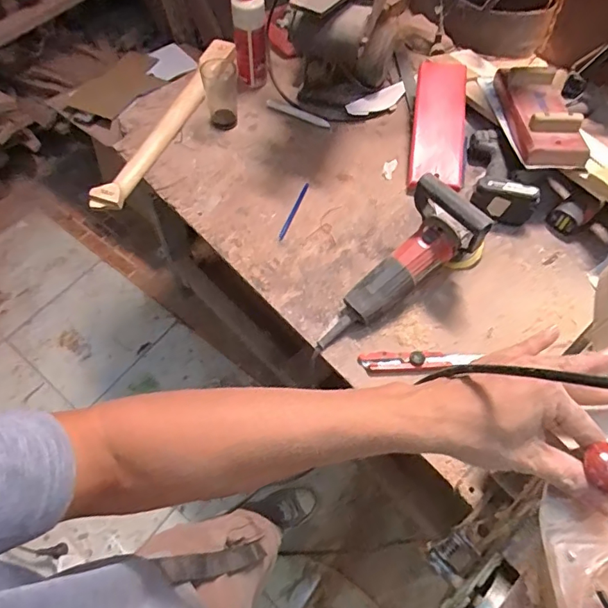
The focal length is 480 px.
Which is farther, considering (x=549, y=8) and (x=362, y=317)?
(x=549, y=8)

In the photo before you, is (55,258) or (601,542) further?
(55,258)

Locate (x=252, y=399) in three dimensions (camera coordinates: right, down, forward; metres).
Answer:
(-0.038, 0.070, 0.355)

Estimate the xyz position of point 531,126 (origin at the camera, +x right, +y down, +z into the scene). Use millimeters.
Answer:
(378, -296, 783)

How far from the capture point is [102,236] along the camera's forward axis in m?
1.705

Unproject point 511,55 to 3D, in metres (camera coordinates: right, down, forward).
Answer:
(0.470, -0.564, 1.058)

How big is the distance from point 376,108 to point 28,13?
4.270 ft

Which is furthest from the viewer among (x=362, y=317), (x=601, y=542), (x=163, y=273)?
(x=163, y=273)

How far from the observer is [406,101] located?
3.319 ft

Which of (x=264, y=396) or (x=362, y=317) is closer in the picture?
(x=264, y=396)

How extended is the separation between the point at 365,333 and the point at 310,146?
1.379ft

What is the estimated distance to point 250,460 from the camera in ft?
1.103

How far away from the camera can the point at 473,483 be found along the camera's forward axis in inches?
24.73

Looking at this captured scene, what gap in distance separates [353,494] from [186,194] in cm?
87.0

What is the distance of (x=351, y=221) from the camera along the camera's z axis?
0.860m

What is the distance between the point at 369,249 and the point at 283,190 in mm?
208

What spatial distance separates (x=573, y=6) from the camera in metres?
0.945

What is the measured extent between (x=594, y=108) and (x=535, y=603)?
38.25 inches

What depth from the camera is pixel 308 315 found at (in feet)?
2.532

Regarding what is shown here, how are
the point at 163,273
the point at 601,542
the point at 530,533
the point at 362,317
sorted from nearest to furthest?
the point at 601,542 < the point at 530,533 < the point at 362,317 < the point at 163,273

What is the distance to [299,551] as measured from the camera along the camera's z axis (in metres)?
1.246

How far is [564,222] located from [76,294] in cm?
146.6

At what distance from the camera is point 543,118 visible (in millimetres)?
775
